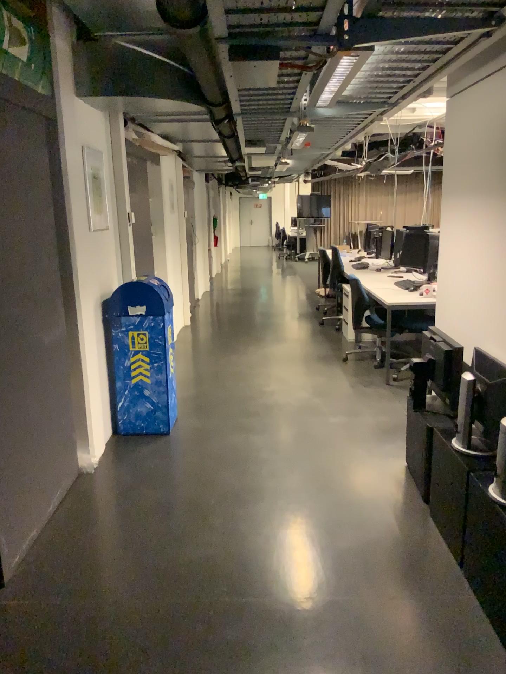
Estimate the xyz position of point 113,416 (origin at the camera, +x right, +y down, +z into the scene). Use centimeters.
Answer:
(-96, 60, 388)

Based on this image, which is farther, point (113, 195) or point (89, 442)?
point (113, 195)

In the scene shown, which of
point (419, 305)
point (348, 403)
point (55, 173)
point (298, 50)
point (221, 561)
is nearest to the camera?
point (298, 50)

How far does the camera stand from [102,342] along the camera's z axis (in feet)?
12.7

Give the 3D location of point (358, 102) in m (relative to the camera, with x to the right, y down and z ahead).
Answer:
(0.64, -1.37, 3.38)

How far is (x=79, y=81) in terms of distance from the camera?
3291 millimetres

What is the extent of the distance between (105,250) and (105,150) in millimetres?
680

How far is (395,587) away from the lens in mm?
2270

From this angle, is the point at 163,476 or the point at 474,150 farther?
the point at 163,476

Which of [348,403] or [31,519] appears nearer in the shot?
[31,519]

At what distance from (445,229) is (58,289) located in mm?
2089

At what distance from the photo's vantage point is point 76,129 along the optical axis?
3295 mm

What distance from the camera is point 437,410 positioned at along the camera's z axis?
279 cm

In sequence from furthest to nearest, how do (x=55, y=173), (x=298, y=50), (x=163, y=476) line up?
(x=163, y=476), (x=55, y=173), (x=298, y=50)

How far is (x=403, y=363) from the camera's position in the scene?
490cm

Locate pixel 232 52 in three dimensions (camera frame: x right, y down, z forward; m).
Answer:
(-0.08, -1.05, 2.12)

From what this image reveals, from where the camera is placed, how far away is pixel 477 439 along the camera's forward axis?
7.70ft

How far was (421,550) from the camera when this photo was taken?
2.51m

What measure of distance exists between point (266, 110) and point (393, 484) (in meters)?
2.33

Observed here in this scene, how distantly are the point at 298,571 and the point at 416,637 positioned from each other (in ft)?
1.79

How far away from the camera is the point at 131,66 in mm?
3348

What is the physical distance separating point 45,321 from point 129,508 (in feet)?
3.48

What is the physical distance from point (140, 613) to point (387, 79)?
267 centimetres
